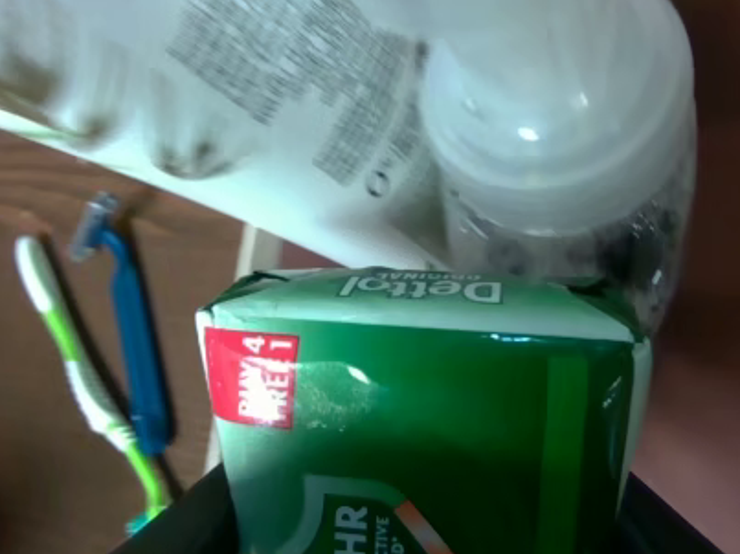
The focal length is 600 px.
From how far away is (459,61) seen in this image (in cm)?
8.7

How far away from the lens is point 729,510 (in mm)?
163

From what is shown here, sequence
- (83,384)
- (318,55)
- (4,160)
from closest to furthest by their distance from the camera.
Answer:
(318,55) < (83,384) < (4,160)

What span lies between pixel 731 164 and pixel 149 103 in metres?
0.183

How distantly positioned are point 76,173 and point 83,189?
0.013m

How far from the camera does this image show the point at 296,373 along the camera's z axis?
6.8 centimetres

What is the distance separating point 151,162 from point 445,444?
57 mm

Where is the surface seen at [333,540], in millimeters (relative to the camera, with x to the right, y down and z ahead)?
(-4, 31, 71)

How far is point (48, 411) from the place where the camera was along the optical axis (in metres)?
0.284

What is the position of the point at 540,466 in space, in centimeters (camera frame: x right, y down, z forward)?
(1.9, 2.1, 6.5)

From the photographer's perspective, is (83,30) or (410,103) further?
(410,103)

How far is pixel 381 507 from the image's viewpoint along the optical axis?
6.9cm

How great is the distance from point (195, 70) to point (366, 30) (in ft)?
0.101

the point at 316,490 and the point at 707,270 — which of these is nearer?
the point at 316,490

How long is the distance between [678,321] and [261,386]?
158 millimetres

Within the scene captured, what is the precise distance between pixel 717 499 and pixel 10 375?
30.5 cm

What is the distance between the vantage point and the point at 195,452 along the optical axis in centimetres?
24.5

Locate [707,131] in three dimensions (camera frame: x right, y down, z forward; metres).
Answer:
(0.115, -0.050, 0.193)

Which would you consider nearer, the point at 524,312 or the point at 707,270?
the point at 524,312

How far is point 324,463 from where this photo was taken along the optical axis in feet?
0.228

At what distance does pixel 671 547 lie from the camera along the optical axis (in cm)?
6.2

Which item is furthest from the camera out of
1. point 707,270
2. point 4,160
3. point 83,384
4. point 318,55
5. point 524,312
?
point 4,160

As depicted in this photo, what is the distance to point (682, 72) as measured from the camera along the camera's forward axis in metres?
0.083
